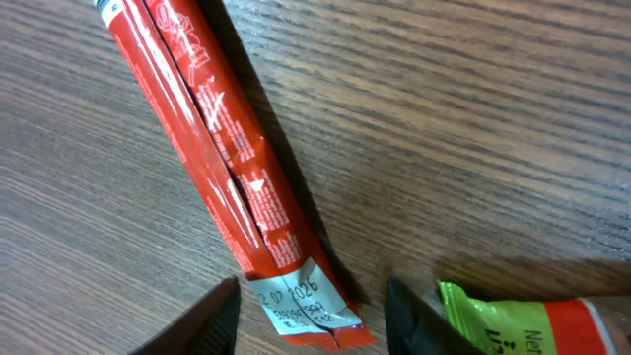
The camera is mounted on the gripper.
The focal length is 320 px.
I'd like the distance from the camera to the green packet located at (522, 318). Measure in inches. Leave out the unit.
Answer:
2.8
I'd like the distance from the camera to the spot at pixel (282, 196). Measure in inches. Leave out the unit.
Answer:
3.3
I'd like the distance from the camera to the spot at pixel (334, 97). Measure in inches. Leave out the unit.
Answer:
3.4
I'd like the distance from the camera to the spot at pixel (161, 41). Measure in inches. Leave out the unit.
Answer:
3.0
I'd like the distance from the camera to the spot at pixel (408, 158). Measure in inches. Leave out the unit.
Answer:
3.3
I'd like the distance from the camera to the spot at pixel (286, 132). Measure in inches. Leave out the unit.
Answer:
3.6
